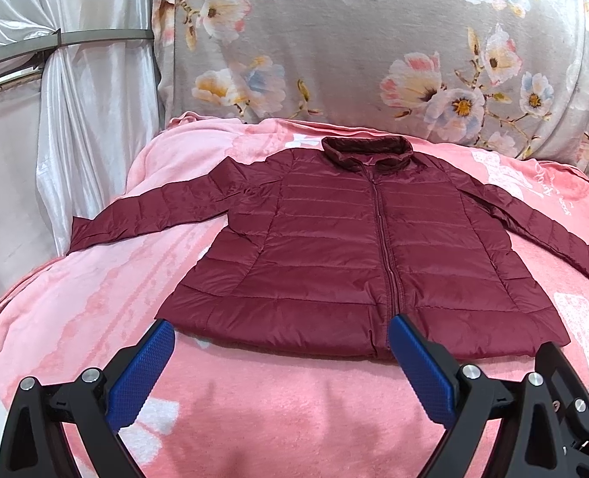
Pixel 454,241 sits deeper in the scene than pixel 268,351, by 0.103 m.
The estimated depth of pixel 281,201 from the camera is 0.474 m.
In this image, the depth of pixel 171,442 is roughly 0.164 m.
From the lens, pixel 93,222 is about 0.448 m away.
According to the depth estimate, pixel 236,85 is 0.689 m from the camera.
